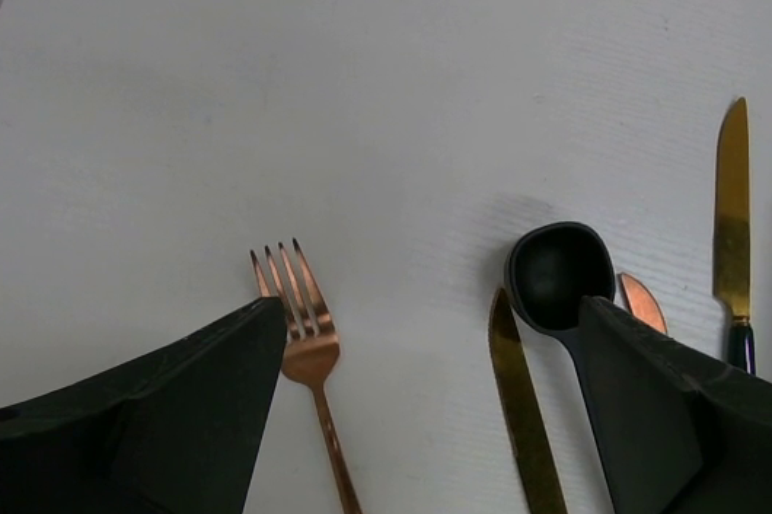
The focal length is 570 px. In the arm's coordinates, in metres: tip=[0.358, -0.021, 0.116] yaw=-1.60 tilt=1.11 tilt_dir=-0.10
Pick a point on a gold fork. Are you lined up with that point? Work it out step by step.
Gold fork: pixel (310, 354)
Going straight down, the gripper lands at: (405, 334)
Error right in the picture: about -0.041 m
Error up in the picture: about -0.009 m
Picture right, in the arm's axes = (cos(yaw), sin(yaw)) = (cos(-1.60), sin(-1.60)) = (-0.029, -1.000)
Picture up, in the arm's axes = (-sin(yaw), cos(yaw)) = (1.000, -0.029)
Move = error right * picture right + error up * picture up = -0.041 * (-0.029, -1.000) + (-0.009) * (1.000, -0.029) = (-0.008, 0.041) m
Goal = tip + move = (0.358, -0.021) + (-0.008, 0.041) = (0.350, 0.020) m
Length of the move = sqrt((-0.008)^2 + 0.041^2) = 0.042 m
Lined up (within 0.02 m)? 0.042 >= 0.02, so no
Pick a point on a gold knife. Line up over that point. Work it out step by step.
Gold knife: pixel (511, 373)
Going straight down, the gripper lands at: (405, 334)
Error right in the picture: about 0.048 m
Error up in the picture: about -0.018 m
Picture right, in the arm's axes = (cos(yaw), sin(yaw)) = (cos(-1.60), sin(-1.60)) = (-0.029, -1.000)
Picture up, in the arm's axes = (-sin(yaw), cos(yaw)) = (1.000, -0.029)
Move = error right * picture right + error up * picture up = 0.048 * (-0.029, -1.000) + (-0.018) * (1.000, -0.029) = (-0.019, -0.047) m
Goal = tip + move = (0.358, -0.021) + (-0.019, -0.047) = (0.339, -0.068) m
Length of the move = sqrt((-0.019)^2 + (-0.047)^2) = 0.051 m
Lined up before the move (within 0.02 m)? 0.051 >= 0.02, so no
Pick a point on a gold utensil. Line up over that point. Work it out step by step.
Gold utensil: pixel (641, 303)
Going straight down, the gripper lands at: (405, 334)
Error right in the picture: about 0.111 m
Error up in the picture: about 0.013 m
Picture right, in the arm's axes = (cos(yaw), sin(yaw)) = (cos(-1.60), sin(-1.60)) = (-0.029, -1.000)
Picture up, in the arm's axes = (-sin(yaw), cos(yaw)) = (1.000, -0.029)
Move = error right * picture right + error up * picture up = 0.111 * (-0.029, -1.000) + 0.013 * (1.000, -0.029) = (0.010, -0.111) m
Goal = tip + move = (0.358, -0.021) + (0.010, -0.111) = (0.368, -0.132) m
Length of the move = sqrt(0.010^2 + (-0.111)^2) = 0.111 m
Lined up before the move (within 0.02 m)? 0.111 >= 0.02, so no
